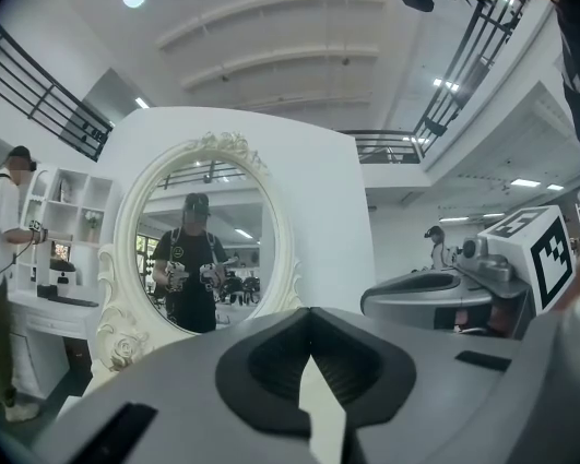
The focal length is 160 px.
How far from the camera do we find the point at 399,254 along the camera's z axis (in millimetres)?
3370

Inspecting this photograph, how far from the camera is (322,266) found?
0.969 metres

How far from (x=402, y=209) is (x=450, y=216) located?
5.652 feet

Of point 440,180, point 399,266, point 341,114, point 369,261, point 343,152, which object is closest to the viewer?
point 369,261

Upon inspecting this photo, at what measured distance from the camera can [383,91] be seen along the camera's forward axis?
3.186 meters

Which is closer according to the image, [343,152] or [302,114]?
[343,152]

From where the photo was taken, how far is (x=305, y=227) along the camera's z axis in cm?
102.6

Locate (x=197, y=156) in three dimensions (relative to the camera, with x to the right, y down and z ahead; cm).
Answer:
(-30.0, -23.8, 46.9)

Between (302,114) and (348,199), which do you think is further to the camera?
(302,114)

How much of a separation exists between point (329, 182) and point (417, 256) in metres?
3.692

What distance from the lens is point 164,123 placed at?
140.3 cm

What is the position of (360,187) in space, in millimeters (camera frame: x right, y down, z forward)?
(512, -327, 1105)

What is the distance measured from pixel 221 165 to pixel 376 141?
4.007 m

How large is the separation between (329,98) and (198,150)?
499.7cm

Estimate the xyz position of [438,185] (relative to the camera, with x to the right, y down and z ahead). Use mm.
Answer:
(3082, -986, 2596)

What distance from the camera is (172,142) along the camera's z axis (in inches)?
50.82

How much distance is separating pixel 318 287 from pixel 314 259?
0.172 meters

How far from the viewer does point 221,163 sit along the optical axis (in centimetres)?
53.5

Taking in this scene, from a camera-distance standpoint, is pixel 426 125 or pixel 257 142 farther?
pixel 426 125

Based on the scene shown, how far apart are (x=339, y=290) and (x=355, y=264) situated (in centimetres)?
19.3

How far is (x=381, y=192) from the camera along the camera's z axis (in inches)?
115.85

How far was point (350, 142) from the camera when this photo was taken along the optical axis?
3.995 feet

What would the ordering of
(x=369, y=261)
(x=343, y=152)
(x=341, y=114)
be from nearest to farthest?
(x=369, y=261), (x=343, y=152), (x=341, y=114)
